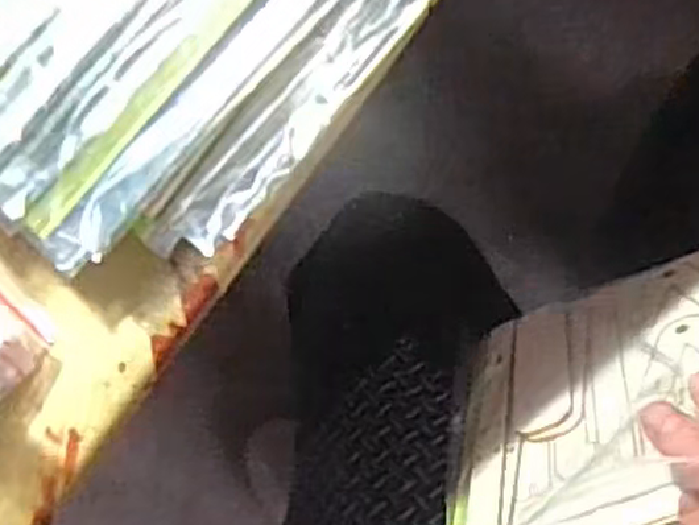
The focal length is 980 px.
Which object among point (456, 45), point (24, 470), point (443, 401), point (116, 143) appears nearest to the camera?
point (116, 143)

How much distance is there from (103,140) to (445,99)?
0.766 meters

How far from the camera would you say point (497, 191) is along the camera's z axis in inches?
39.33

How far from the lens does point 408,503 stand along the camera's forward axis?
1.409 feet

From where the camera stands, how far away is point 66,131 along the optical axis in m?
0.236

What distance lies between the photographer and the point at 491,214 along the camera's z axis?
0.996 m

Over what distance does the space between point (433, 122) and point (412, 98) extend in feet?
0.105

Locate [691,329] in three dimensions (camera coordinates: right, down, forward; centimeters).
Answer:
(14.9, 2.9, 41.4)

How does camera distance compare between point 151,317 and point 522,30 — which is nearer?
point 151,317

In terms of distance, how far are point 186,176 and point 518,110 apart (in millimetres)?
798

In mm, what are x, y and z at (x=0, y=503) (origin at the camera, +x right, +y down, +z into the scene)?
(-92, 64, 265)

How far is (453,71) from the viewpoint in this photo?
3.221 ft

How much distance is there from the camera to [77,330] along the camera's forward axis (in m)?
0.270

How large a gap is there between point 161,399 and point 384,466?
0.593 m

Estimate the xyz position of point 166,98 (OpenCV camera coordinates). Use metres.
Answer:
(-0.044, -0.039, 0.245)

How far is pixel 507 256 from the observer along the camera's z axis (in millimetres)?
1007

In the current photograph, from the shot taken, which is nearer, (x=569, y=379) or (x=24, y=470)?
(x=24, y=470)

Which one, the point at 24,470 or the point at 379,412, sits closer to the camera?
the point at 24,470

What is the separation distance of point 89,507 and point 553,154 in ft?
1.949

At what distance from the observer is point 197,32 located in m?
0.244

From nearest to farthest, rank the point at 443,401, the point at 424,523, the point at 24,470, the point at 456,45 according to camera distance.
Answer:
the point at 24,470, the point at 424,523, the point at 443,401, the point at 456,45

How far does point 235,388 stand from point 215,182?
30.58 inches

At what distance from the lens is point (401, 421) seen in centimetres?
46.1
